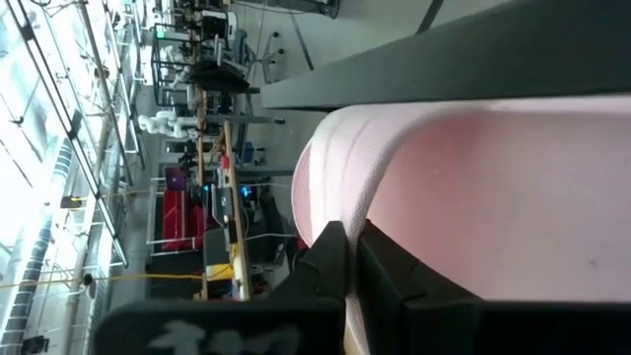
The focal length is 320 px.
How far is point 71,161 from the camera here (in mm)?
4399

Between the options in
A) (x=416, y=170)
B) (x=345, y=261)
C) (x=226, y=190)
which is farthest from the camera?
(x=226, y=190)

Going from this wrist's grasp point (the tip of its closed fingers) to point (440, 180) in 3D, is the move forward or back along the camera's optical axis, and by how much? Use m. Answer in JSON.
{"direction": "forward", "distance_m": 0.066}

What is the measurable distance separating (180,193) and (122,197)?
35.50 inches

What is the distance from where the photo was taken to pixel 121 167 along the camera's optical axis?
5.008 meters

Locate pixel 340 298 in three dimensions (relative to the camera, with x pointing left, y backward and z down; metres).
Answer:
(-0.004, -0.058, 0.022)

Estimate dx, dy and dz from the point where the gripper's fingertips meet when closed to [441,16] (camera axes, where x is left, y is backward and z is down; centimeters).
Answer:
(-54.8, -132.0, -75.4)

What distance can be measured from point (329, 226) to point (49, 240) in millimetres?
5017

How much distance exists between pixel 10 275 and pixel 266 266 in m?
2.807

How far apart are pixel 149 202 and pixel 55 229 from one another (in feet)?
3.998

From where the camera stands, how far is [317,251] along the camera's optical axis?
0.079m

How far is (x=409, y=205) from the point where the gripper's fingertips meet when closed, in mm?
79

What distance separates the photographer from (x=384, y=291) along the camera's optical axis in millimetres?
68

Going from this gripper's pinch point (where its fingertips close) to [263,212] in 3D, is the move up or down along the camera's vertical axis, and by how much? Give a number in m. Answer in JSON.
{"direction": "down", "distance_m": 0.286}

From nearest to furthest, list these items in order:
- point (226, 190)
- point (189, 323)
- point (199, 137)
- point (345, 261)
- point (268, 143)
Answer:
1. point (189, 323)
2. point (345, 261)
3. point (226, 190)
4. point (199, 137)
5. point (268, 143)

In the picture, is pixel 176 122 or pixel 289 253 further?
pixel 176 122

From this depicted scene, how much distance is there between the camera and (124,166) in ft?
16.566

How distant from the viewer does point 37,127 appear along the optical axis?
4.193 m

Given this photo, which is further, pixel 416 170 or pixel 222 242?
pixel 222 242

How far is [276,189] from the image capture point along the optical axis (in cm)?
361.4

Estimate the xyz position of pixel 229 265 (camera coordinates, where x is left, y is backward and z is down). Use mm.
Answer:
(663, -2394, 650)

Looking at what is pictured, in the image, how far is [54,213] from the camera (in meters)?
3.975

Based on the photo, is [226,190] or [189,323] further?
[226,190]

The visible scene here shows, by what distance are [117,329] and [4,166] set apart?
16.502 feet

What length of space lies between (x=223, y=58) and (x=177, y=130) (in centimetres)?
98.6

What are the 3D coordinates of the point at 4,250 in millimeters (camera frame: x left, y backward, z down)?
(3411, -3449, 781)

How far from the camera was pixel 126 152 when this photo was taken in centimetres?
504.0
